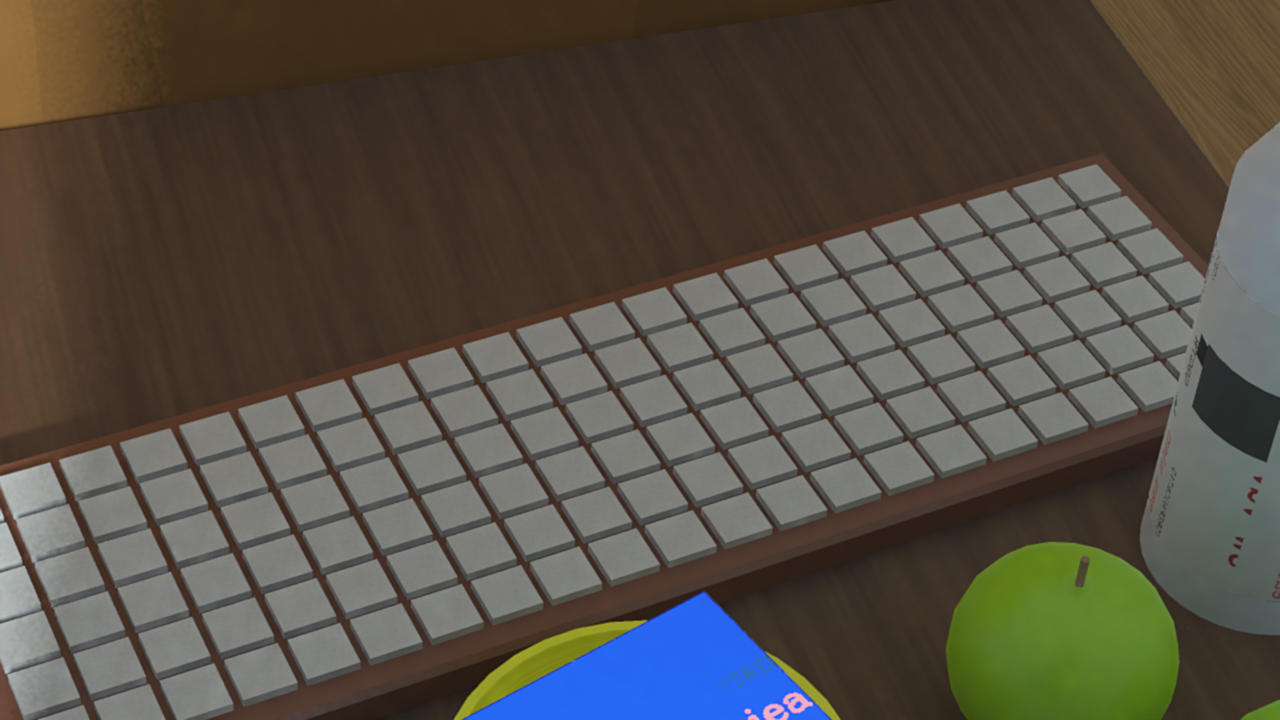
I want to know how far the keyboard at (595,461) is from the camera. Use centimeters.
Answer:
Roughly 81.3 cm.
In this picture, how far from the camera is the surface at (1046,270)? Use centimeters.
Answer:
Roughly 88.7 cm.
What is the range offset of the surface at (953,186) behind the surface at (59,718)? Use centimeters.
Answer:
Roughly 22.0 cm.
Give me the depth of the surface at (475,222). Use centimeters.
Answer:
Roughly 91.6 cm.
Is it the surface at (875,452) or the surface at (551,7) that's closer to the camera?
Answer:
The surface at (875,452).
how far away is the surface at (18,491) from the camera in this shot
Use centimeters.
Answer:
Roughly 78.7 cm.
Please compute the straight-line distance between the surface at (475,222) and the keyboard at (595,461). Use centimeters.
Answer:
Roughly 13.7 cm.
